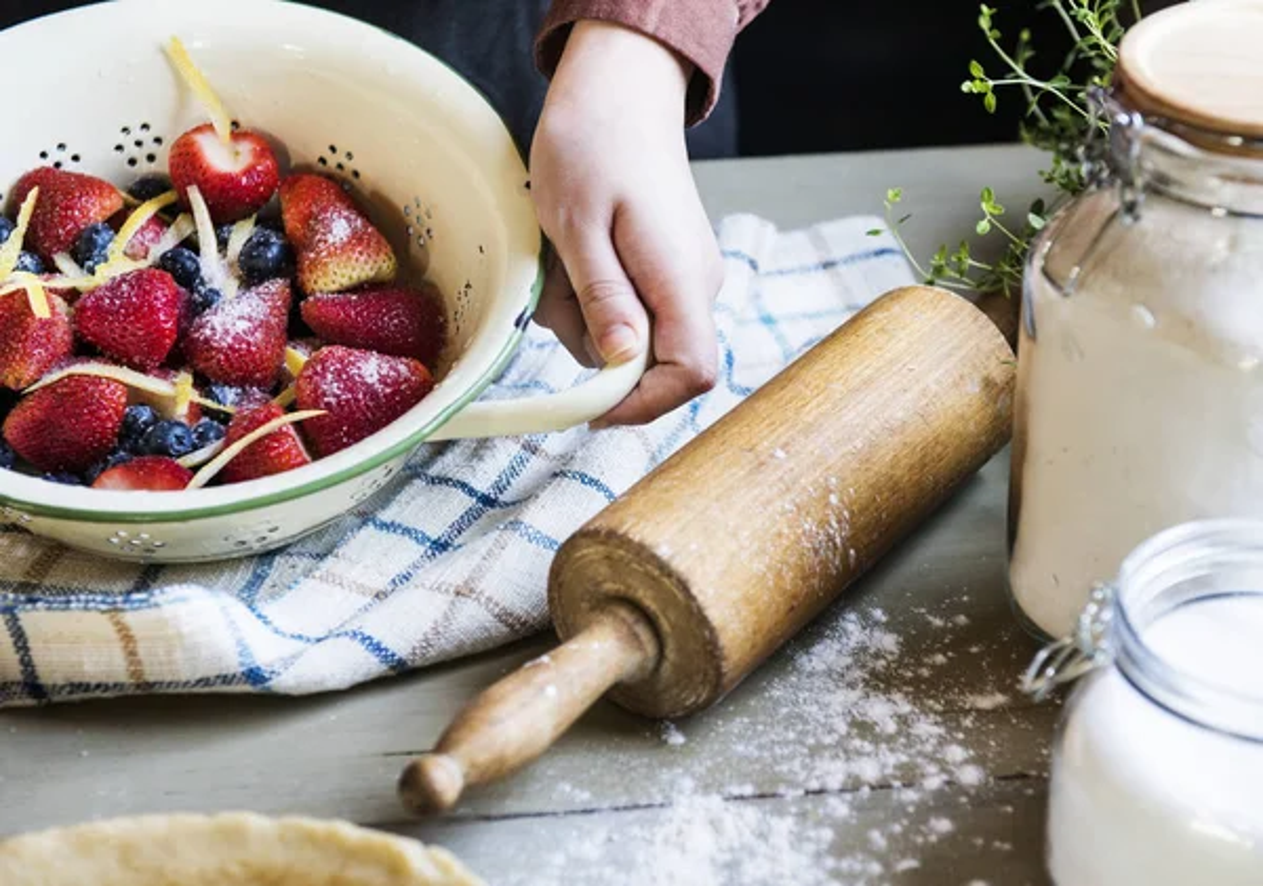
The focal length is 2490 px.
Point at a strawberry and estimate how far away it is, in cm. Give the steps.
Position in the image: (382, 320)
Endpoints: (304, 312), (445, 329)
Apparent size = sqrt((445 - 304)**2 + (329 - 312)**2) = 142 px
True size ~ 4.9 cm
Depth = focal length * true size / apparent size = 2490 * 4.9 / 142 = 85.9 cm
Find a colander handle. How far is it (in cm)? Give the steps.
Position in the image: (546, 407)
Endpoints: (428, 438), (647, 367)
Apparent size = sqrt((647 - 428)**2 + (438 - 367)**2) = 230 px
True size ~ 7.2 cm
Depth = focal length * true size / apparent size = 2490 * 7.2 / 230 = 77.9 cm
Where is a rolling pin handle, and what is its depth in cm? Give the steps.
Position in the image: (531, 710)
Endpoints: (403, 802), (649, 623)
Apparent size = sqrt((649 - 403)**2 + (802 - 623)**2) = 304 px
True size ~ 8.5 cm
Depth = focal length * true size / apparent size = 2490 * 8.5 / 304 = 69.6 cm
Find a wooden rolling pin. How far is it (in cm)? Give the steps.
Position in the image: (746, 531)
Endpoints: (413, 809), (994, 325)
Apparent size = sqrt((994 - 413)**2 + (809 - 325)**2) = 756 px
True size ~ 23.0 cm
Depth = focal length * true size / apparent size = 2490 * 23.0 / 756 = 75.8 cm
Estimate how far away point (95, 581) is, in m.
0.81
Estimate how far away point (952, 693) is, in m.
0.77
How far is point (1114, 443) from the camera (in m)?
0.71
